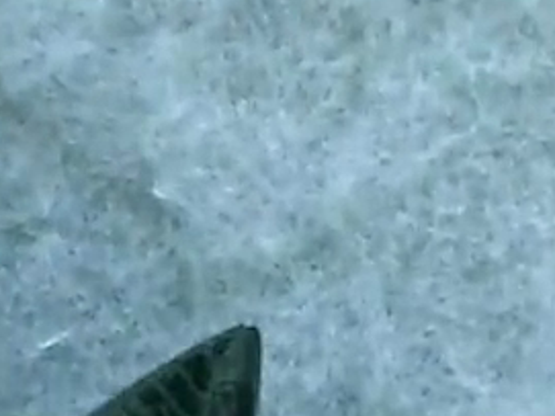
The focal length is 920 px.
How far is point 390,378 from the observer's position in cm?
13.9

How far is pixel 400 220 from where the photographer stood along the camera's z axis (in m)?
0.143

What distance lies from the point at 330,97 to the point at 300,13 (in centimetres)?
1.5

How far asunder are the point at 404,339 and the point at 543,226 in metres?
0.028

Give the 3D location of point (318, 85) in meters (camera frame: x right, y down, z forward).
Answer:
(0.007, -0.020, 0.149)

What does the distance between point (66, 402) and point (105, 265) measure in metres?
0.021

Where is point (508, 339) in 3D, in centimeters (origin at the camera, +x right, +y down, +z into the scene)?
(3.5, 2.0, 13.8)

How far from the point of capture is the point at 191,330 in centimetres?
14.3

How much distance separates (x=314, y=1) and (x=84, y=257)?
0.182 ft

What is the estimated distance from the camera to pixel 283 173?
146mm

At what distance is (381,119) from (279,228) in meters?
0.024

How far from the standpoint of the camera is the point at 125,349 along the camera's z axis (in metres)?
0.143

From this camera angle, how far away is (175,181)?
14.8cm

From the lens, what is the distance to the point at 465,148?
0.473 feet

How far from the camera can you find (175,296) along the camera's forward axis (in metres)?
0.144

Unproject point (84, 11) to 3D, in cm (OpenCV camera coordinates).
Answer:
(-3.2, -3.3, 15.5)

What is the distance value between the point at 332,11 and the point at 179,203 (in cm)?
4.0

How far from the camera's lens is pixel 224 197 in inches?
5.76
